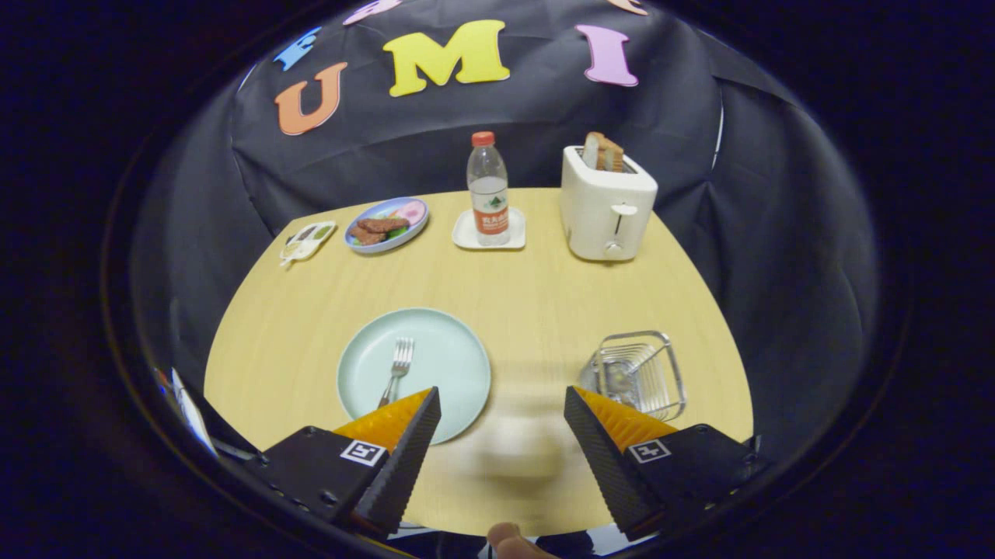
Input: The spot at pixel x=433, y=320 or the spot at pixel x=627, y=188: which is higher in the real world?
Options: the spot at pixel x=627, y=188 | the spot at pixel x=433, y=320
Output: the spot at pixel x=627, y=188
